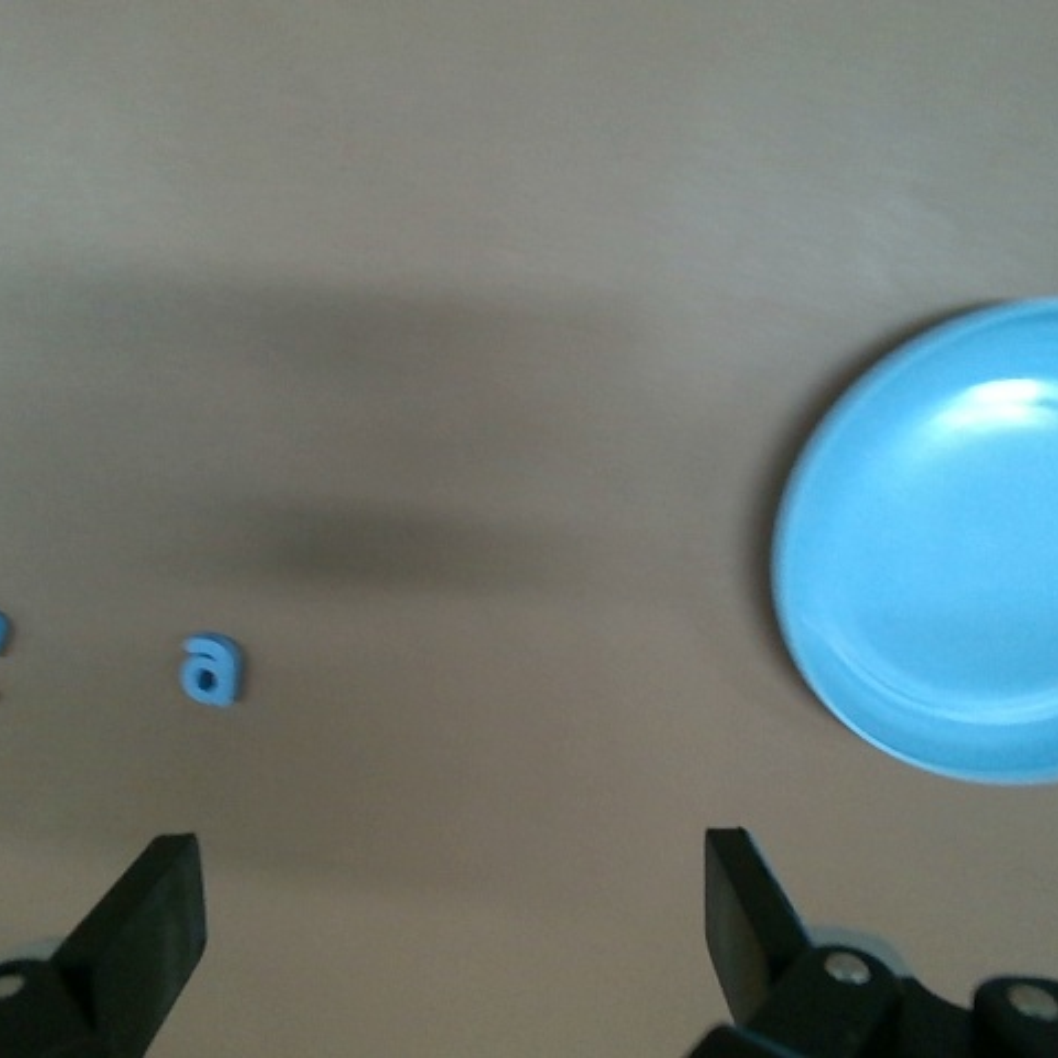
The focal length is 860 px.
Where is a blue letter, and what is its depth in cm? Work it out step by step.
Pixel: (210, 673)
Edges: (211, 633), (211, 704)
Size in pixels = 704 - 633 = 71 px
True size ≈ 3.4 cm
Distance = focal length × true size / size in pixels = 860 × 3.4 / 71 = 41.2 cm
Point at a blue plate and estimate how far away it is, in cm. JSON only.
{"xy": [995, 556], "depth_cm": 35.0}
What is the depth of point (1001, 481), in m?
0.342
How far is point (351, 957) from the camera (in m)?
0.443
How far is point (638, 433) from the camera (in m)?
0.355
